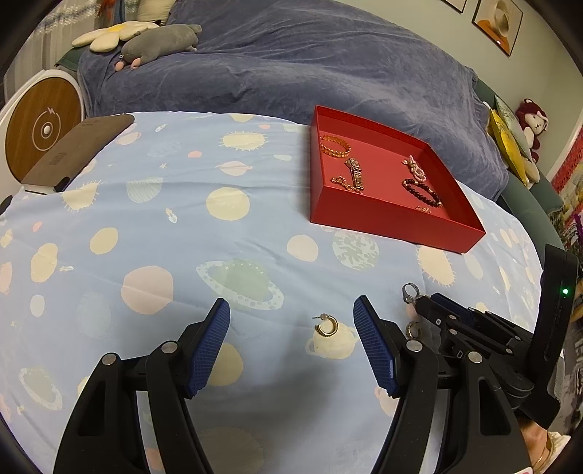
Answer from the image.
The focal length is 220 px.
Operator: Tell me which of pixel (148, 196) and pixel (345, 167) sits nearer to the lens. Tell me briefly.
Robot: Should be pixel (148, 196).
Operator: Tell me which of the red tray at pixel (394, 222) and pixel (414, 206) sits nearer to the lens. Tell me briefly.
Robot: Should be the red tray at pixel (394, 222).
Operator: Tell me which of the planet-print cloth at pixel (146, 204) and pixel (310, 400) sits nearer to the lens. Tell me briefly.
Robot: Should be pixel (310, 400).
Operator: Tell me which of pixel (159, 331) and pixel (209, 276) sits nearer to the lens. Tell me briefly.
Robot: Should be pixel (159, 331).
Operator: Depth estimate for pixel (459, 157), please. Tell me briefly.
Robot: I'd say 29.8 inches.
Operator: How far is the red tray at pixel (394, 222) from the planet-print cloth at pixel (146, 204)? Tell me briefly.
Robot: Close to 10.4 inches.
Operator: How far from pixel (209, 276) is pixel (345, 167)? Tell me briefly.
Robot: Roughly 9.8 inches.
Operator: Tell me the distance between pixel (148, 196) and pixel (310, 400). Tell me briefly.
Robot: Roughly 9.6 inches in a straight line.
